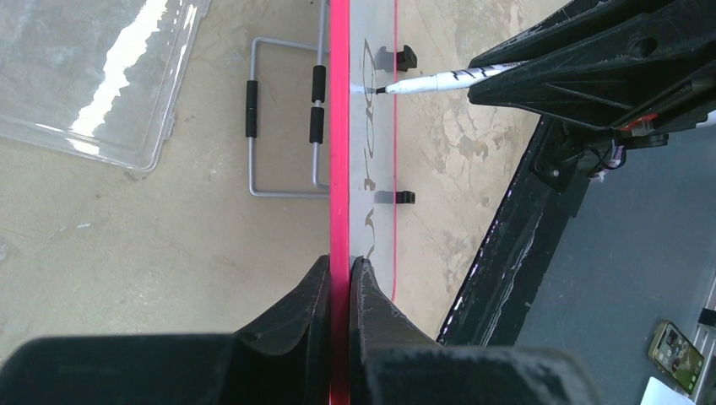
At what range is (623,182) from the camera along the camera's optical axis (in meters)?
0.57

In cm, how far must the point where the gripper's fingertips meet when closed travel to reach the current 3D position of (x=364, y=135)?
5.4

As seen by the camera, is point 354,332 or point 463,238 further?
point 463,238

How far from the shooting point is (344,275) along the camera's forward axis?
115 millimetres

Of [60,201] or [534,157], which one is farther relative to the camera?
[534,157]

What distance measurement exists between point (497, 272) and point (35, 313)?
472 mm

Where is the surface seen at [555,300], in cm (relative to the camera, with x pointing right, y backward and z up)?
(27.2, -51.0, -13.5)

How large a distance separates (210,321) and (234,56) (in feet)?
0.82

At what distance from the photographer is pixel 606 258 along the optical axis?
552mm

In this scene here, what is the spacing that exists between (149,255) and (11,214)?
0.327 ft

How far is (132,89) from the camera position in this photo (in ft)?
1.01

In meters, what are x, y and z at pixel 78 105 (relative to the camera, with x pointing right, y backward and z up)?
(-0.233, -0.293, 0.082)

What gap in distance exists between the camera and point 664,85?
0.16 m

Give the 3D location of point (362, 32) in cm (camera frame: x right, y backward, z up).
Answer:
(0.0, -14.4, 6.9)

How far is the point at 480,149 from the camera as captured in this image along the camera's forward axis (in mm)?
459

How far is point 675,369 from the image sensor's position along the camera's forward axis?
2.023ft

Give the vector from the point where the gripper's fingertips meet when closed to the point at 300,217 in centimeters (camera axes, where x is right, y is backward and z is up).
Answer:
(-5.6, -22.0, 1.3)

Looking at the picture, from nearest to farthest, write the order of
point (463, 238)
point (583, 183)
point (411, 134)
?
1. point (411, 134)
2. point (463, 238)
3. point (583, 183)

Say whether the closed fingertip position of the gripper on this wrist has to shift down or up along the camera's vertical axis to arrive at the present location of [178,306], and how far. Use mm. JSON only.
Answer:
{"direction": "down", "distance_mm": 67}

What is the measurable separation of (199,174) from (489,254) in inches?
13.81

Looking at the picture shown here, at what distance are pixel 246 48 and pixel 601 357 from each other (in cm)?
64.7

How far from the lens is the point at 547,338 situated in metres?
0.51

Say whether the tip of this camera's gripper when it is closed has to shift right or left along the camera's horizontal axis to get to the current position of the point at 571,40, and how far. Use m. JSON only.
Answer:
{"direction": "right", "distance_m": 0.105}

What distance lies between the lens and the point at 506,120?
0.47 metres

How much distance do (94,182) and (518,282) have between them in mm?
483

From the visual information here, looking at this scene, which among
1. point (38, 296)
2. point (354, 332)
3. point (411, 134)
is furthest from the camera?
point (411, 134)

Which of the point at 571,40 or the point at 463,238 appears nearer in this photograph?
the point at 571,40
